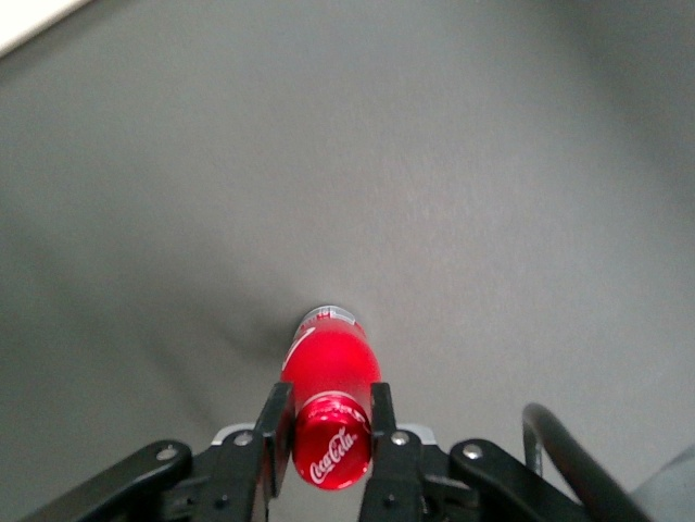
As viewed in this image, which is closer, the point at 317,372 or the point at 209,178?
the point at 317,372

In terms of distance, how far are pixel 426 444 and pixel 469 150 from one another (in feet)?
0.888

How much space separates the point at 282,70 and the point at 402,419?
0.932 ft

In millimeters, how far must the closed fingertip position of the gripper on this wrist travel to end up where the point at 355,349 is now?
44

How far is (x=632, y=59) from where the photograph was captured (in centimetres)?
34.0

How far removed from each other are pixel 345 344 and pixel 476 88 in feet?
0.789

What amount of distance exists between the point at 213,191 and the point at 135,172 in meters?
0.058

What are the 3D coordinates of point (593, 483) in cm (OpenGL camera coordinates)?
(4.6, -4.3, -7.9)

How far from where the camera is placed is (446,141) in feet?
1.074

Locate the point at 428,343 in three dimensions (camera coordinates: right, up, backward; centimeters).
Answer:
(6.0, -6.4, -33.0)

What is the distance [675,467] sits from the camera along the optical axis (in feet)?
1.172

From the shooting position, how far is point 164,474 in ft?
0.328

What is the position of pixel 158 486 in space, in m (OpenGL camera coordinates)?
(-0.046, -0.053, -0.098)

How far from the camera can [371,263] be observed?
1.063 feet

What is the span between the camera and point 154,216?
0.308m

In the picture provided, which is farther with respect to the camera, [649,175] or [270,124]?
[649,175]

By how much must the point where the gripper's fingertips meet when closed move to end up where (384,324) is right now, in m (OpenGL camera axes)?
(0.035, 0.004, -0.171)

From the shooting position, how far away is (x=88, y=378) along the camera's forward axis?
1.006ft

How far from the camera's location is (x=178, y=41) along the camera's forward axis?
0.305 m

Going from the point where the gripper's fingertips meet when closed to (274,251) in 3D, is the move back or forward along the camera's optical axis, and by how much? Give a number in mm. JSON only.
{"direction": "forward", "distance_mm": 162}

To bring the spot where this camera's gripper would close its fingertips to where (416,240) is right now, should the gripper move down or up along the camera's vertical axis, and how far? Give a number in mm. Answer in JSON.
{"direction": "up", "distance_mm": 70}

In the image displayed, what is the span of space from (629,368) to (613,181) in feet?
0.516

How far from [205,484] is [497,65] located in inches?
13.67

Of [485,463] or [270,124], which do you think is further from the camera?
[270,124]

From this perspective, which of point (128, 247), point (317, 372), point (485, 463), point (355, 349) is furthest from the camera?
point (128, 247)

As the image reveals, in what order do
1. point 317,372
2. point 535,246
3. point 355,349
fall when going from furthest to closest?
point 535,246 > point 355,349 > point 317,372

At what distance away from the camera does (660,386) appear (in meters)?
0.352
